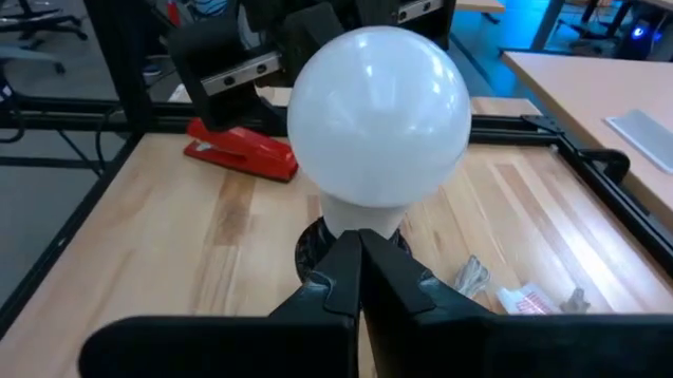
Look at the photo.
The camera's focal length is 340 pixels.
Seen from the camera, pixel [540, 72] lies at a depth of 87.6 cm.
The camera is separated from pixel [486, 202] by 50.0 cm.
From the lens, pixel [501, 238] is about 44.8 cm away.
